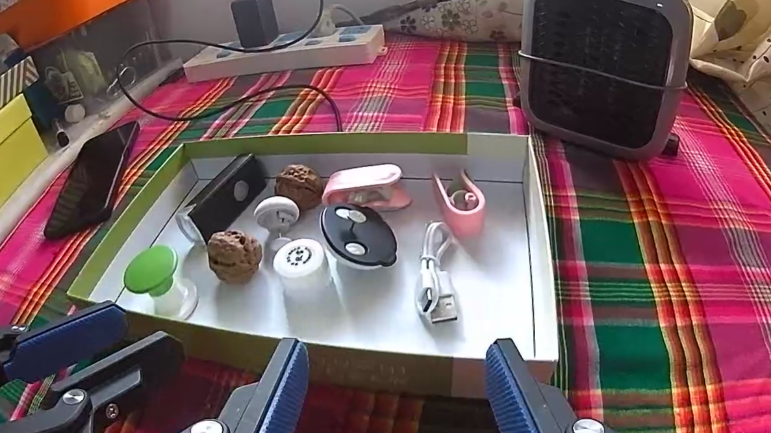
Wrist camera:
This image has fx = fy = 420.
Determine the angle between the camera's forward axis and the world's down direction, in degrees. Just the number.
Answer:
49
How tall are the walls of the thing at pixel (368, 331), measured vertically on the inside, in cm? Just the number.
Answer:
3.4
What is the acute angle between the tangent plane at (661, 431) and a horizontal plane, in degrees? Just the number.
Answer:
0
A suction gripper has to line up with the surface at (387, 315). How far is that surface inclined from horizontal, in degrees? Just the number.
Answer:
0
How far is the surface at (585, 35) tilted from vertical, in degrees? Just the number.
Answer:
4
